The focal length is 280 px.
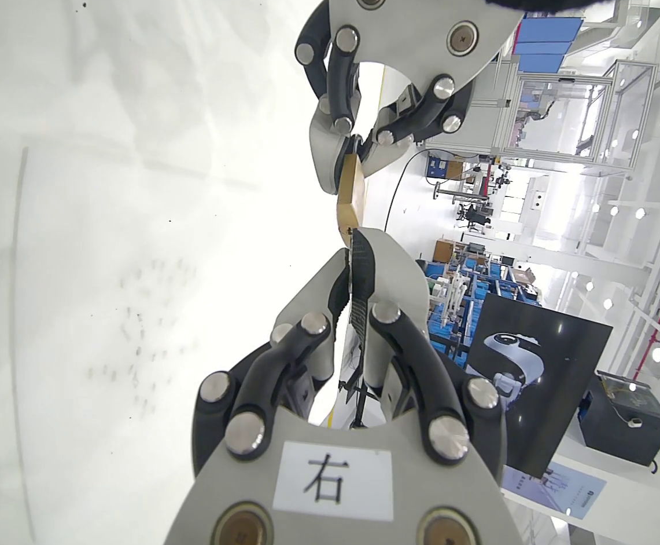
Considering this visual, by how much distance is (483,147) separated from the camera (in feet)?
8.930

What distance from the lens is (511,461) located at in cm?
225.6

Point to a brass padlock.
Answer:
(351,200)

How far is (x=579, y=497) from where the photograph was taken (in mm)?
2454

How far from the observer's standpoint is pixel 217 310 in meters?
0.276

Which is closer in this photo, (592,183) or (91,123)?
(91,123)

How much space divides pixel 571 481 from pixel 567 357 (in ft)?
5.212

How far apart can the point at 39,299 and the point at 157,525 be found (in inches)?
11.26

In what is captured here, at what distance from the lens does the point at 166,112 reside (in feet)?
0.593

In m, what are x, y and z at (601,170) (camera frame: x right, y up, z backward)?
(2.699, 0.994, -2.452)

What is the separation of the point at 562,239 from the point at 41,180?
7387mm

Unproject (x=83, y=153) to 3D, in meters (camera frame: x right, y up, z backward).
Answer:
(-0.147, 0.070, -0.151)

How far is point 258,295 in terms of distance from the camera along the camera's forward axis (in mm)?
322

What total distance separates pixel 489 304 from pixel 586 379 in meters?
0.786

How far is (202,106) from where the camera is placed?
0.200 metres

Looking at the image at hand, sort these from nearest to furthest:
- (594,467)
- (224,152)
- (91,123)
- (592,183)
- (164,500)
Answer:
(91,123)
(224,152)
(164,500)
(594,467)
(592,183)

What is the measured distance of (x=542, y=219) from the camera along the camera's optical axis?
5.612 m

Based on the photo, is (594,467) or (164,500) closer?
(164,500)
